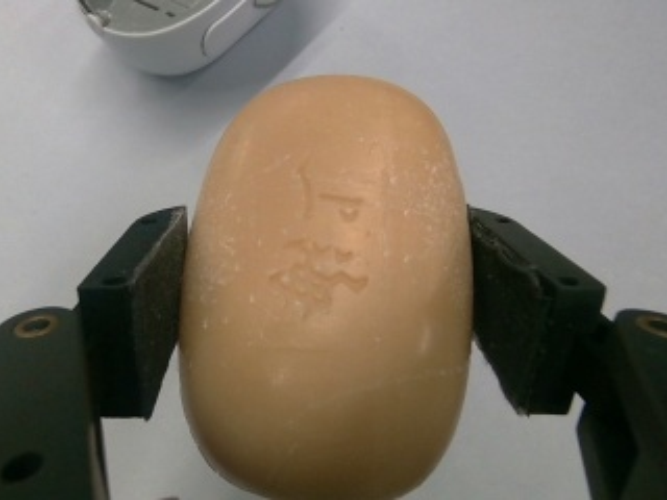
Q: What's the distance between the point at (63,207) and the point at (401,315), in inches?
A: 7.9in.
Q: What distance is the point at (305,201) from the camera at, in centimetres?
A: 8.3cm.
